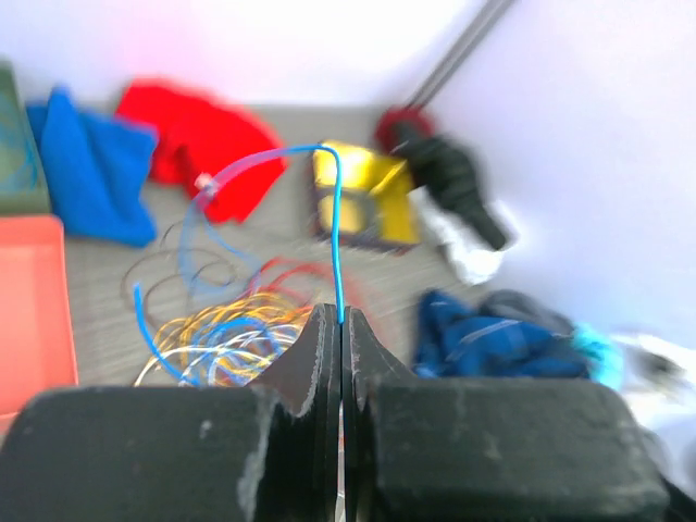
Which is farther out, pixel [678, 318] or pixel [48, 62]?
pixel [678, 318]
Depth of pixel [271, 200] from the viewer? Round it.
26 inches
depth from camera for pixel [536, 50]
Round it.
28 inches
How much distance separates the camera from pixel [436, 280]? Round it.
29 inches
